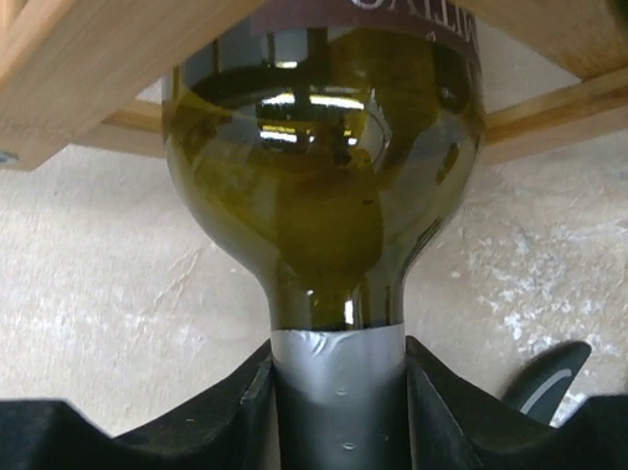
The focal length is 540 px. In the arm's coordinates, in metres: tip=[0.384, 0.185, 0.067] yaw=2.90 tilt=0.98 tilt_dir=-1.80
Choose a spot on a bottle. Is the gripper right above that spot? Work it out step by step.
Bottle: at (328, 123)
Spot straight below the gripper: (342, 346)
Error right in the picture ≈ -0.002 m
Error up in the picture ≈ 0.041 m
Picture right, in the arm's axes = (cos(yaw), sin(yaw)) = (cos(2.90), sin(2.90)) = (-0.971, 0.239)
Picture up, in the arm's axes = (-sin(yaw), cos(yaw)) = (-0.239, -0.971)
Move = error right · picture right + error up · picture up = -0.002 · (-0.971, 0.239) + 0.041 · (-0.239, -0.971) = (-0.008, -0.040) m
Target = tip + move = (0.384, 0.185) + (-0.008, -0.040) = (0.376, 0.145) m
Distance to move = √((-0.008)² + (-0.040)²) = 0.041 m
Lined up (within 0.02 m)? 0.041 ≥ 0.02, so no
